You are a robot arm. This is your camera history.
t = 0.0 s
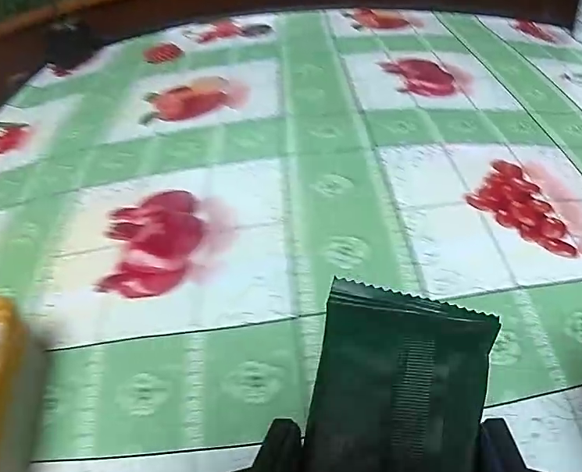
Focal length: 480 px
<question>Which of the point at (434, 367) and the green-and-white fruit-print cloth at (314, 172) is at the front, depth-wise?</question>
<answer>point at (434, 367)</answer>
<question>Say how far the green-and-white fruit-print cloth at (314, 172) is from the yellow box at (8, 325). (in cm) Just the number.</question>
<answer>19.4</answer>
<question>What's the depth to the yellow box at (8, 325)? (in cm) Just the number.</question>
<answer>17.1</answer>
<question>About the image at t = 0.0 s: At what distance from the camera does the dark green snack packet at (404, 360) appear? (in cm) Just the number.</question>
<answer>12.0</answer>
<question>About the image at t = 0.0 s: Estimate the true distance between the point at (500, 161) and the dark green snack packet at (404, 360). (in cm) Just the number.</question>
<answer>22.1</answer>
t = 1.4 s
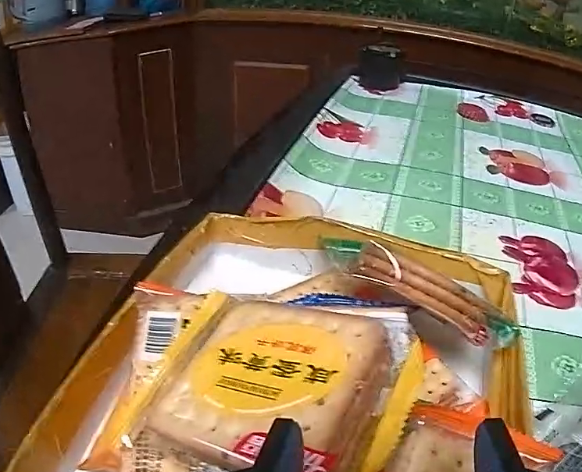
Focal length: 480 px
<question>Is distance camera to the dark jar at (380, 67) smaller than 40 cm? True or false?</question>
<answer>false</answer>
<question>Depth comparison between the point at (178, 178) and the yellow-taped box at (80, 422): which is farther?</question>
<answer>point at (178, 178)</answer>
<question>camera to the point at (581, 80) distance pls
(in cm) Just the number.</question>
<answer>111.3</answer>
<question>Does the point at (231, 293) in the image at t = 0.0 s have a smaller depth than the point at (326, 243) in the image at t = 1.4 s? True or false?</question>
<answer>true</answer>
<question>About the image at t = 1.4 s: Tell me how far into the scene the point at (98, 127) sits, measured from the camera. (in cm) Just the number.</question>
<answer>141.0</answer>
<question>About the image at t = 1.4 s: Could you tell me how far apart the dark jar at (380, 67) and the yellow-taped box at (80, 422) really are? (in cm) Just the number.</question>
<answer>57.6</answer>
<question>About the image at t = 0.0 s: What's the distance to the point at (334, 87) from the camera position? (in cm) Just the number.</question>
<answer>39.2</answer>
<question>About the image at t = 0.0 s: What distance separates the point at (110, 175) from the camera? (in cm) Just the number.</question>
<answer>31.9</answer>
